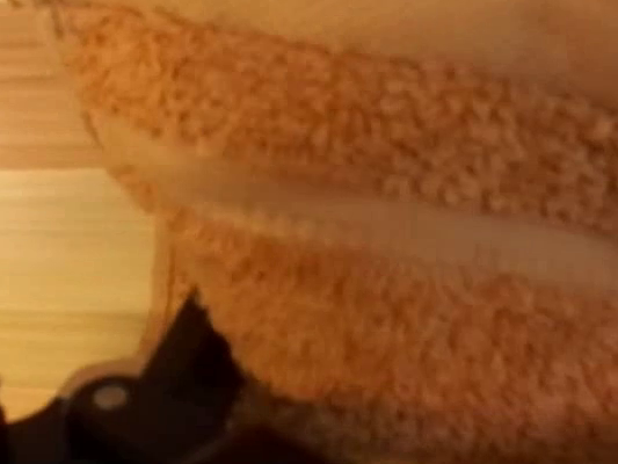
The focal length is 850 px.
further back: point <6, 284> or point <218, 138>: point <6, 284>
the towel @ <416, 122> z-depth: 12 centimeters
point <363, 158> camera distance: 12 centimeters
